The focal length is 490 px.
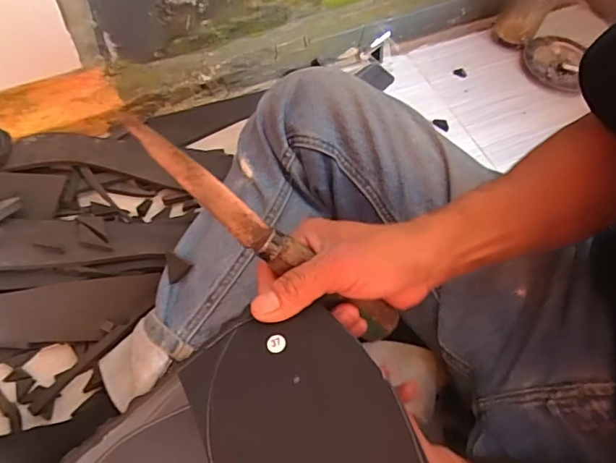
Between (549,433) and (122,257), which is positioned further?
(122,257)

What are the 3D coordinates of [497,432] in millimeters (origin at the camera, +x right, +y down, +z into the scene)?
(151, 160, 395)

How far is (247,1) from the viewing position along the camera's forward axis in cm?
65.3

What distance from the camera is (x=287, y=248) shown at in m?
0.302

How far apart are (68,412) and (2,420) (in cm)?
5.7

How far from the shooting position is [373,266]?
0.292 metres

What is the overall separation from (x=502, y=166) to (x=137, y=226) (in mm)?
478

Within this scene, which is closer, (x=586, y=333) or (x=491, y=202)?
(x=491, y=202)

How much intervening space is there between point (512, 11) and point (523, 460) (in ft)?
2.194

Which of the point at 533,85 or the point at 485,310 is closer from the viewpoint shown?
the point at 485,310

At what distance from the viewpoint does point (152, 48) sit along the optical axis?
2.109 ft

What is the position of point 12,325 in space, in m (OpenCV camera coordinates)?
(-0.285, 0.091, 0.477)

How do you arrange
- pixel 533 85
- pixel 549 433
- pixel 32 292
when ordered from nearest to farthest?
pixel 549 433 → pixel 32 292 → pixel 533 85

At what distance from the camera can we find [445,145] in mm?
468

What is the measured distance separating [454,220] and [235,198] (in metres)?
0.142

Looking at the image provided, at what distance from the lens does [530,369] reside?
0.396m

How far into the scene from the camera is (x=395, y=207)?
443mm

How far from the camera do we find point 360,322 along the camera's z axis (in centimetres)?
31.4

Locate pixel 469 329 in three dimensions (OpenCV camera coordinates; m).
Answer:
(0.138, 0.084, 0.423)

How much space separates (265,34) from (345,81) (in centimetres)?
29.0

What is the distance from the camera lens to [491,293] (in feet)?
1.389

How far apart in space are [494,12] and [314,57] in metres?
0.319

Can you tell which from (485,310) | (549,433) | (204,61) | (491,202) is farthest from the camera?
(204,61)
